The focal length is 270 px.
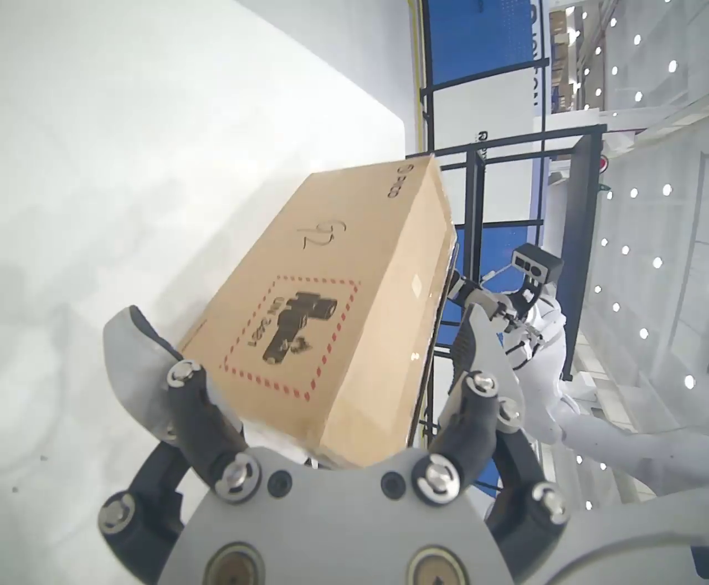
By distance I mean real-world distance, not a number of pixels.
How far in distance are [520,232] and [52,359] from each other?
3.19 meters

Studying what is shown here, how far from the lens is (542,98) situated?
2213 mm

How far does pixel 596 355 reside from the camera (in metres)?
4.35

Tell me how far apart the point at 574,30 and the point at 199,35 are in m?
4.52

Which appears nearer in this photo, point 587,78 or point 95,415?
point 95,415

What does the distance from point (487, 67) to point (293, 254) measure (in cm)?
328.5

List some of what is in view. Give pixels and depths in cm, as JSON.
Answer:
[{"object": "box", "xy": [344, 288], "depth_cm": 20.1}]

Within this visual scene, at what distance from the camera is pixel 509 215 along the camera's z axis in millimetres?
2579

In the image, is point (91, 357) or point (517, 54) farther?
point (517, 54)

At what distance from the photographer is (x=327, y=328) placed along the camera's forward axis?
184 mm

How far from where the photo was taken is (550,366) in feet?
1.62

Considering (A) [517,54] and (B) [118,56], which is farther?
(A) [517,54]

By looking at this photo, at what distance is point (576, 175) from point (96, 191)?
1.23 metres

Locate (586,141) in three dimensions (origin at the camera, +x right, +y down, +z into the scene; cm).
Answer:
(72.2, -45.4, 71.5)

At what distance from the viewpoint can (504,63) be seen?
225.1 cm

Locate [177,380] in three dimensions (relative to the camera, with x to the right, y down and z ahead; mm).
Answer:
(-45, 23, 73)

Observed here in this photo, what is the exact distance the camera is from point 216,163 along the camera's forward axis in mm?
242

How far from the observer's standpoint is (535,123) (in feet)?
7.56
